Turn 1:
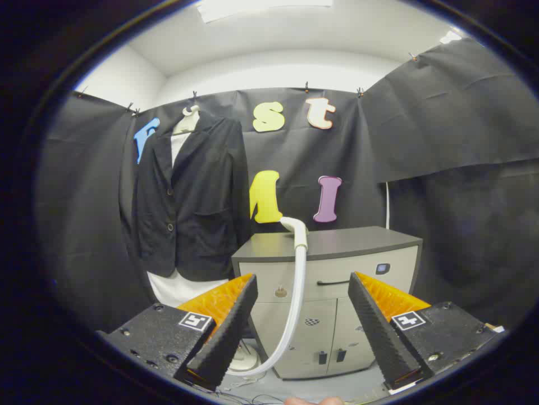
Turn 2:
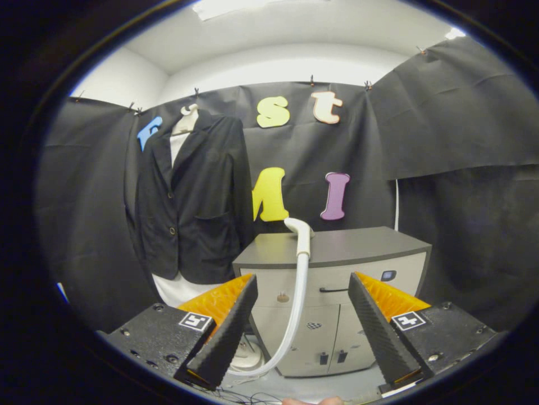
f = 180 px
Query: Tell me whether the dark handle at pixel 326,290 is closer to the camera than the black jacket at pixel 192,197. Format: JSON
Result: {"value": true}
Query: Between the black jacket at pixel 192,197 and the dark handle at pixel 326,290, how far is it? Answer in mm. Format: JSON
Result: {"value_mm": 481}
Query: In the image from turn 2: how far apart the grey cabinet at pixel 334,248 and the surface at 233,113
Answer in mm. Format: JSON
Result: {"value_mm": 1094}
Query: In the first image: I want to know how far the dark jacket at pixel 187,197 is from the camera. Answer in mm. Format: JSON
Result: {"value_mm": 539}
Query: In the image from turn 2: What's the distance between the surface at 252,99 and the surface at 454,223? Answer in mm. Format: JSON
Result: {"value_mm": 1406}
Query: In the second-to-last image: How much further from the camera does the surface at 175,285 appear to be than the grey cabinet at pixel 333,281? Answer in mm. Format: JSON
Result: {"value_mm": 87}
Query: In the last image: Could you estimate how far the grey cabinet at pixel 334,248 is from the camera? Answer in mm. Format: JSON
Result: {"value_mm": 459}
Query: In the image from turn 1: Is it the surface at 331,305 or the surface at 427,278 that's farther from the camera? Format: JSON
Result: {"value": "surface at 427,278"}
